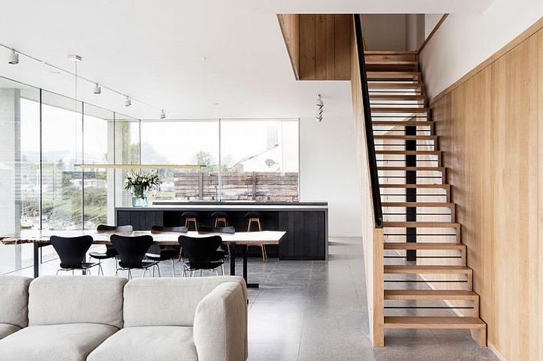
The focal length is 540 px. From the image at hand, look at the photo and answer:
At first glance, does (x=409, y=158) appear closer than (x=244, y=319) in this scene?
No

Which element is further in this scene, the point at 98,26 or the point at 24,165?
the point at 24,165

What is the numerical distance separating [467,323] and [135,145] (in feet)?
32.8

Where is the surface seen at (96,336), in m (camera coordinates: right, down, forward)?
(-1.20, 1.07, 3.91)

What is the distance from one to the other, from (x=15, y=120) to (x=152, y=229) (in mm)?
2860

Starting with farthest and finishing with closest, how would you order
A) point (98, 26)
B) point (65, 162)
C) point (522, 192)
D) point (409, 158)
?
point (65, 162)
point (409, 158)
point (98, 26)
point (522, 192)

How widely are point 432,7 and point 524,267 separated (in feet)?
7.24

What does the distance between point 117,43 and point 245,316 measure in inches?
134

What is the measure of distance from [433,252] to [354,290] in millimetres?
1141

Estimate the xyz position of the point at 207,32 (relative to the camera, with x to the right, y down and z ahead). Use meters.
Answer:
(-0.63, -1.48, 5.42)

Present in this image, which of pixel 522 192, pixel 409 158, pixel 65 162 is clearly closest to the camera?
pixel 522 192

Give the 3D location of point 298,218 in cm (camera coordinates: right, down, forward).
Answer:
(48, 66, 947)

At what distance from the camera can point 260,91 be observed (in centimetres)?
901

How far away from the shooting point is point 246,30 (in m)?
5.31

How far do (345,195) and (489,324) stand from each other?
26.3 feet

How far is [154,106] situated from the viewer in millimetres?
11260

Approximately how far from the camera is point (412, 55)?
7.89m

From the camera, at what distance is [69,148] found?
33.3ft

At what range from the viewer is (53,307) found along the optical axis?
4.23 metres

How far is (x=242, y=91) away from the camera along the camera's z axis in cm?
905

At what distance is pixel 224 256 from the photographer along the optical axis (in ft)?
21.6

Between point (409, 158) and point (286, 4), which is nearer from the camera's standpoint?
point (286, 4)

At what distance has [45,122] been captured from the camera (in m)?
9.30
